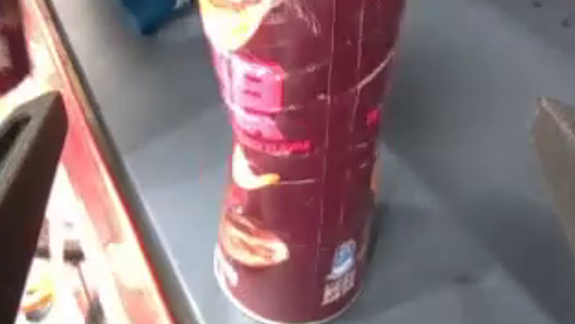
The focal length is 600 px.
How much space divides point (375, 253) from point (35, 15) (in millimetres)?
292

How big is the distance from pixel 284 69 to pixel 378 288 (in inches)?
5.87

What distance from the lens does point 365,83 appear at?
0.598 ft

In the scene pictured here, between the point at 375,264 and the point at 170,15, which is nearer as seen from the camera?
the point at 375,264

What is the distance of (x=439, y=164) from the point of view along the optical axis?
1.114ft

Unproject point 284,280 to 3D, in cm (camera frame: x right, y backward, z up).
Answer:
(-0.1, -24.3, -4.7)

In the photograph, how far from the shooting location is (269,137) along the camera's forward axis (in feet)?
0.632

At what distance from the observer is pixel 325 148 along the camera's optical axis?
0.640ft

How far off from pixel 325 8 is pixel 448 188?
194mm

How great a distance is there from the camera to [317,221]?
0.220 meters

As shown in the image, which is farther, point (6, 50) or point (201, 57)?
point (201, 57)

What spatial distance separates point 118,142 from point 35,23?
13.9cm

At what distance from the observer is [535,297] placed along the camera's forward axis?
0.941ft

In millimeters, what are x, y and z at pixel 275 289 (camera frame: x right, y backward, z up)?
(-5, -248, -51)

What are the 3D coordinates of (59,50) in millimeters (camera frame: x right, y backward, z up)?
(-151, -391, 74)

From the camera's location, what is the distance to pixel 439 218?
315 millimetres

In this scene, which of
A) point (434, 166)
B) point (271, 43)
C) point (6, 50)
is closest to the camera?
point (271, 43)

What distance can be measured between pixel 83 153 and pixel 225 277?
13.3cm

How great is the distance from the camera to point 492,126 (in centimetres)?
36.3

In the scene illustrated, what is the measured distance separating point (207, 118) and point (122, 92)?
58 mm

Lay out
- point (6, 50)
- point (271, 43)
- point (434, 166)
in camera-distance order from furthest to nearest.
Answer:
point (434, 166) → point (6, 50) → point (271, 43)

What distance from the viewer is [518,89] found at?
386 mm

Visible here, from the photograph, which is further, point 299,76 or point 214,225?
point 214,225
